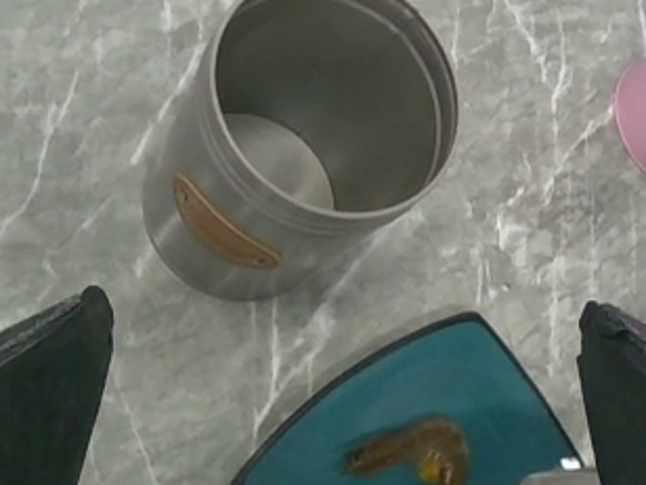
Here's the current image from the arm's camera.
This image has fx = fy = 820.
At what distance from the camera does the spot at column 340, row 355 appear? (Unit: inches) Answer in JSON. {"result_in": 17.8}
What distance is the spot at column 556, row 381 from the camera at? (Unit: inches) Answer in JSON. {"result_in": 19.5}
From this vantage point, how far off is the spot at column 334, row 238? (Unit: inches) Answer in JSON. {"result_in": 12.9}
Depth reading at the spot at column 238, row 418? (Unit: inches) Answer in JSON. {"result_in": 16.7}
